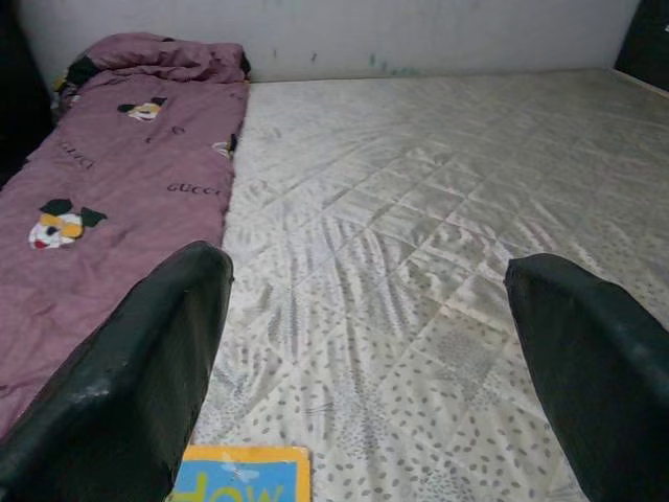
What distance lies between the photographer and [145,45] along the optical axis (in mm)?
1125

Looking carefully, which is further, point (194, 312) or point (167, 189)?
point (167, 189)

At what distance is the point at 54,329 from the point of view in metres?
0.517

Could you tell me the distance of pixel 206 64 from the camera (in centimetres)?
113.8

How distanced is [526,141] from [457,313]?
1.981 ft

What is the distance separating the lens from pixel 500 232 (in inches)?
27.90

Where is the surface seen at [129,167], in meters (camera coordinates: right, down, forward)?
(-0.404, -0.152, 0.820)

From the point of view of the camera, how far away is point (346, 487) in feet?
1.317

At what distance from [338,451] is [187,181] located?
555mm

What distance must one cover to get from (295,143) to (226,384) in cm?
61.6

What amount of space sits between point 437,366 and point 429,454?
0.352 ft

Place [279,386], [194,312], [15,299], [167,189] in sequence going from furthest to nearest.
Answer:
[167,189] > [15,299] > [279,386] > [194,312]

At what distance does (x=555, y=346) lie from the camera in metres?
0.082

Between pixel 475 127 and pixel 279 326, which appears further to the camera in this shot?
pixel 475 127

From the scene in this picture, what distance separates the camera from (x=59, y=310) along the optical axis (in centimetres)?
54.4

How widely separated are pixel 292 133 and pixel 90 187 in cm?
44.4

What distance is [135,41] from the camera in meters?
1.127

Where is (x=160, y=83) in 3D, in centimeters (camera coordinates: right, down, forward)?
(-47.2, -43.5, 112.7)

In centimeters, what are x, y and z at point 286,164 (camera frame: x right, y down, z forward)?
(-10.4, -16.9, 88.4)

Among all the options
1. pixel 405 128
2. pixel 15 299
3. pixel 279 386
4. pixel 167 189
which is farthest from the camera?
pixel 405 128

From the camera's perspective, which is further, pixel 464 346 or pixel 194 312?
pixel 464 346

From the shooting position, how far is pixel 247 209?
759mm

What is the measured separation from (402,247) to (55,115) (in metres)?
1.102
